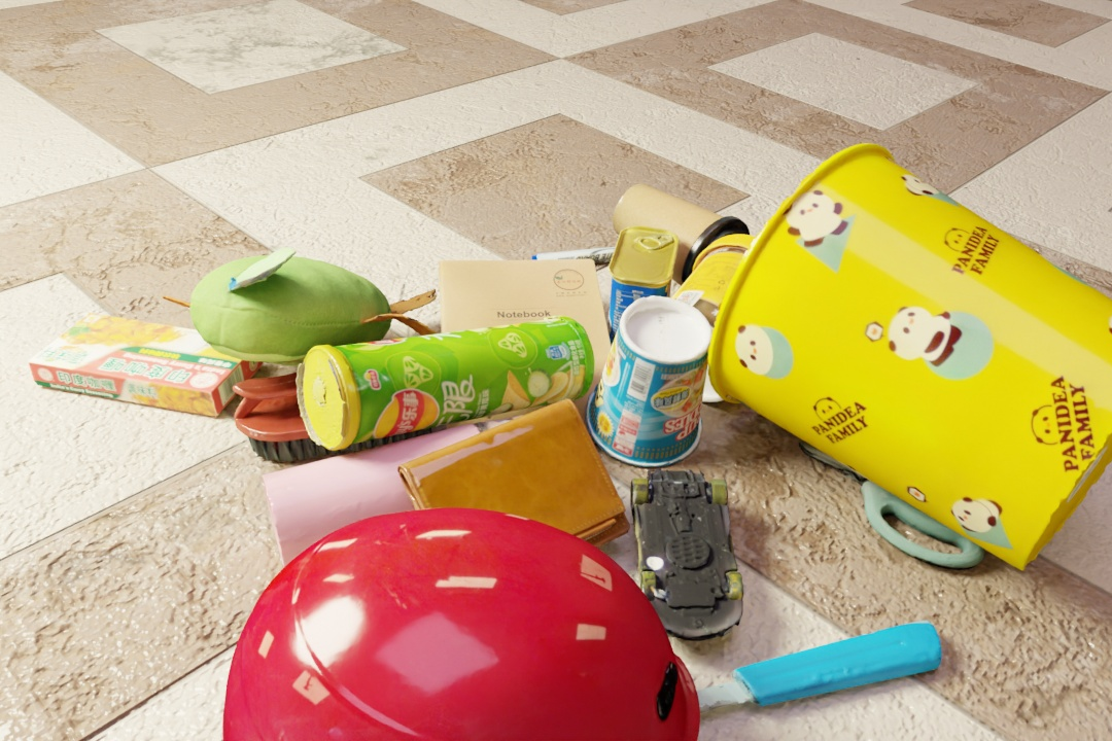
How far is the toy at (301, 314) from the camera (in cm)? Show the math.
Edges: (207, 343), (434, 291)
Physical size across the view ~ 18.5 cm
Apparent size = sqrt((434 - 207)**2 + (343 - 291)**2) = 233 px
Focal length ~ 940 px
Depth = focal length * physical size / apparent size = 940 * 18.5 / 233 = 74.6 cm
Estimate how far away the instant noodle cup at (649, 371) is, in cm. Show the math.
Edges: (648, 296), (648, 468)
Physical size across the view ~ 13.5 cm
Apparent size = 468 - 296 = 172 px
Depth = focal length * physical size / apparent size = 940 * 13.5 / 172 = 73.8 cm
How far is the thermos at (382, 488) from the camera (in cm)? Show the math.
Edges: (264, 491), (479, 432)
Physical size across the view ~ 15.9 cm
Apparent size = sqrt((479 - 264)**2 + (491 - 432)**2) = 223 px
Depth = focal length * physical size / apparent size = 940 * 15.9 / 223 = 67.0 cm
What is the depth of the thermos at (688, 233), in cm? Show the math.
Edges: (612, 216), (748, 233)
Physical size across the view ~ 13.9 cm
Apparent size = sqrt((748 - 612)**2 + (233 - 216)**2) = 137 px
Depth = focal length * physical size / apparent size = 940 * 13.9 / 137 = 95.4 cm
